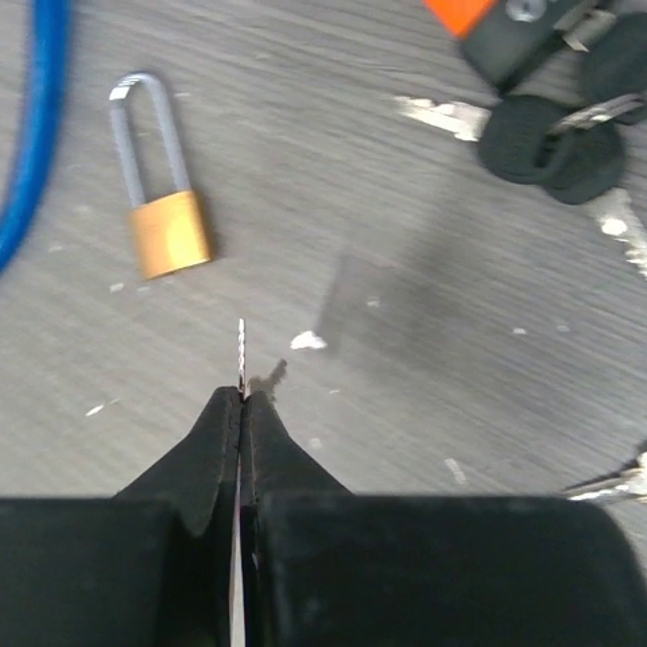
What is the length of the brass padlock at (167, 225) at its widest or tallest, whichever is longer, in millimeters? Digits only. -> 75
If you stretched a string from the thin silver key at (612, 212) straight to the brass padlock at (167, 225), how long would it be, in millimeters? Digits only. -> 137
